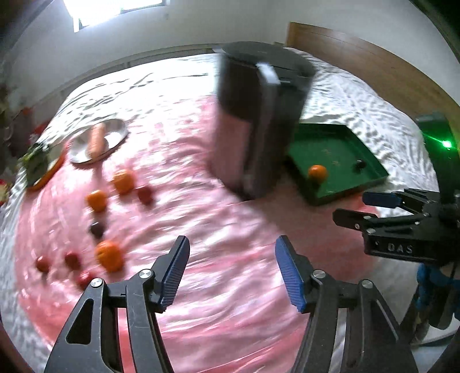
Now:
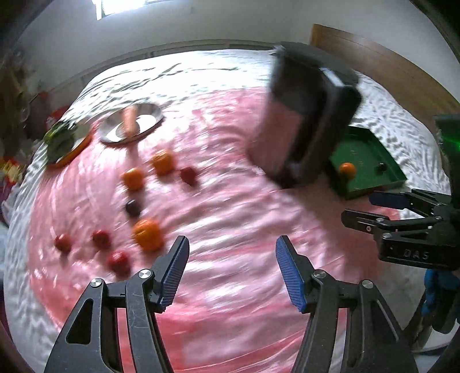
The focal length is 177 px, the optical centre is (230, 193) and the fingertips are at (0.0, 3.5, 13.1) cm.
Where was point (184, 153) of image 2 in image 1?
[142, 171]
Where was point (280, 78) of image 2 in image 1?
[224, 81]
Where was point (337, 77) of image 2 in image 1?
[274, 73]
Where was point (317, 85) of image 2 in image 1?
[258, 85]
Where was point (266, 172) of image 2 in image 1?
[225, 183]
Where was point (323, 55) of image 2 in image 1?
[272, 51]
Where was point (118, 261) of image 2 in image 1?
[86, 281]
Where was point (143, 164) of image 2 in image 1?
[106, 185]
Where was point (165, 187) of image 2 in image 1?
[125, 207]
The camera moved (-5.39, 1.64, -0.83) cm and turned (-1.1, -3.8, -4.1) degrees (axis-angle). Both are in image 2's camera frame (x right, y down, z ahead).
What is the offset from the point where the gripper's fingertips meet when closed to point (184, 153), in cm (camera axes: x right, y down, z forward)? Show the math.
Same point in image 1: (142, 171)
Lens distortion: too large to triangulate
Depth ~ 32.2 cm
Right of the camera ~ -8.9 cm
Down from the camera ~ -7.6 cm
Offset = (right, down, depth) - fingertips = (-8.9, -7.6, 32.2) - (0.0, 3.5, 13.1) = (-8.9, -11.1, 19.1) cm
Between the fingers? no
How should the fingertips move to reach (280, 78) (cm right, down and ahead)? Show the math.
Same point in image 1: (224, 81)
Lens distortion: too large to triangulate
Depth ~ 18.9 cm
Right of the camera ~ 6.4 cm
Down from the camera ~ -15.1 cm
Offset = (right, down, depth) - fingertips = (6.4, -15.1, 18.9) - (0.0, 3.5, 13.1) = (6.4, -18.6, 5.8) cm
Between the fingers? no
